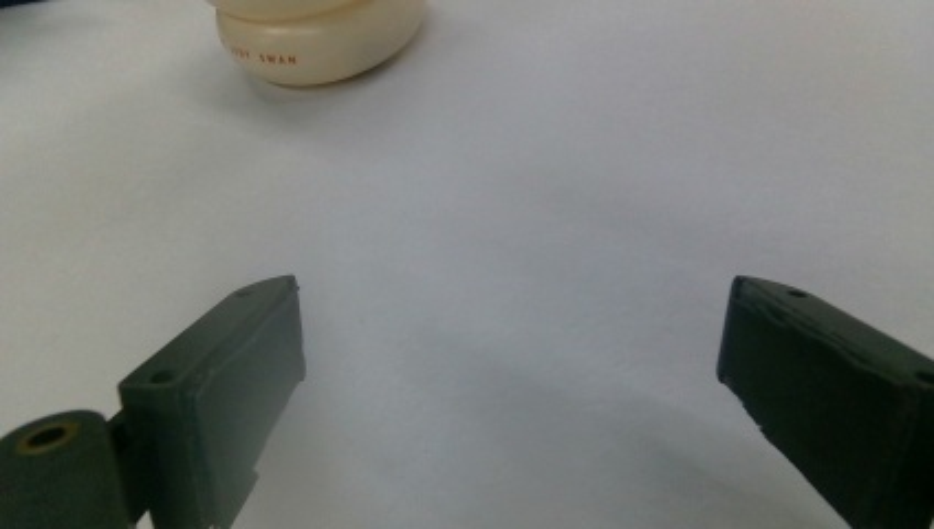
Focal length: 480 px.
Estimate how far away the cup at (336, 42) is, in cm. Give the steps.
Real size ≈ 8.2 cm
Opposite edges: (223, 42), (406, 42)
Size in pixels = 406 - 223 = 183 px
Distance = focal length × real size / size in pixels = 480 × 8.2 / 183 = 21.5 cm
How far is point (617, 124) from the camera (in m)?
0.19
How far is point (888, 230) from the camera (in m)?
0.14
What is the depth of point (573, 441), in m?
0.12
